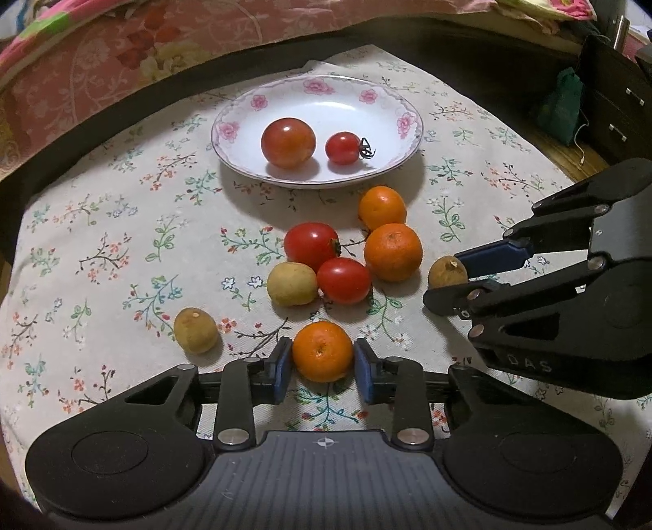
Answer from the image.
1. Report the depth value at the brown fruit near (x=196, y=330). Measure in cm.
~15.3 cm
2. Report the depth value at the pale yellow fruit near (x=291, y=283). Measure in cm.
~16.7 cm
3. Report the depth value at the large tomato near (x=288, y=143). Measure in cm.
~20.8 cm
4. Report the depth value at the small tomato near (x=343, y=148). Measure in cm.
~22.2 cm
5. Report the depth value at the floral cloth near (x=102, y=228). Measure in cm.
~21.5 cm
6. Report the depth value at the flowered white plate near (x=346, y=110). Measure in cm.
~27.9 cm
